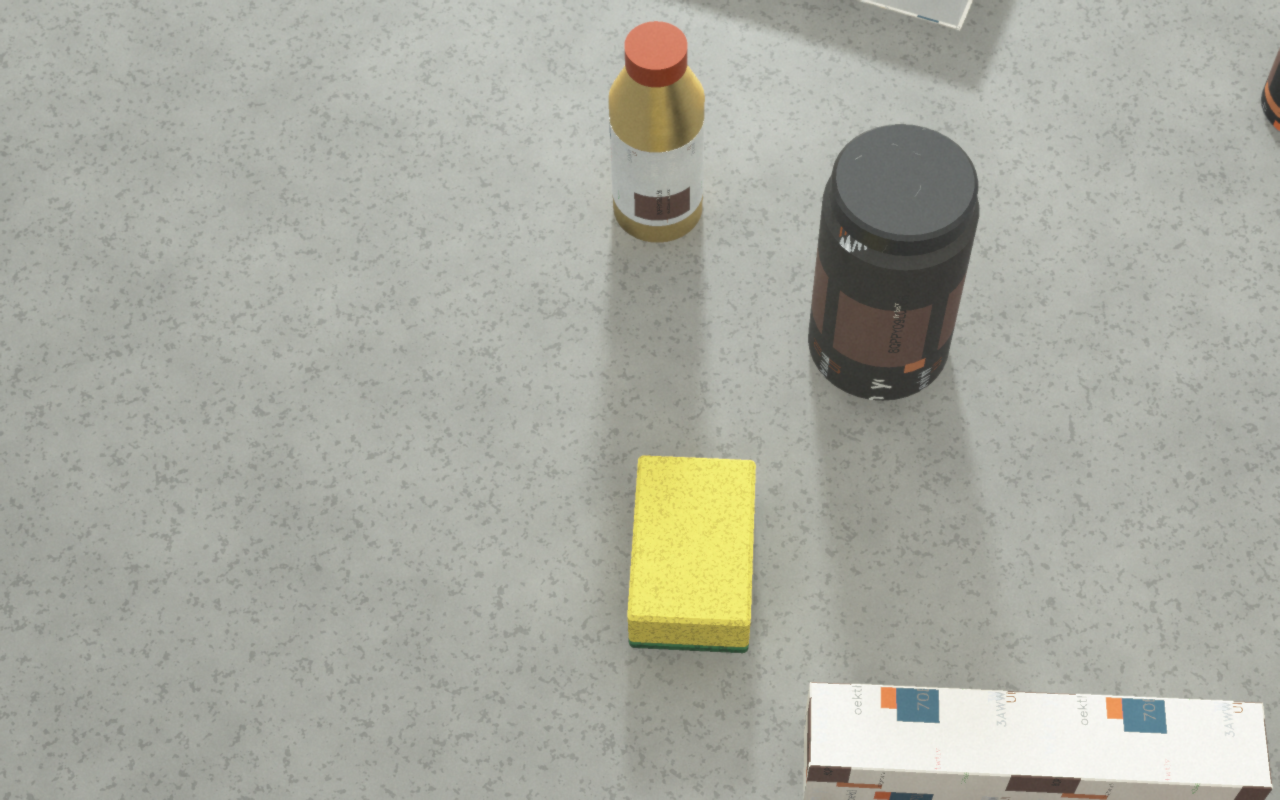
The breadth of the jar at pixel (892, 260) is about 6.8 centimeters.
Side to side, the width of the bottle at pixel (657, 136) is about 4.6 centimeters.
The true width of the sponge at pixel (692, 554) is 5.5 centimeters.
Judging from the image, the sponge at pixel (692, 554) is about 9.0 centimeters long.
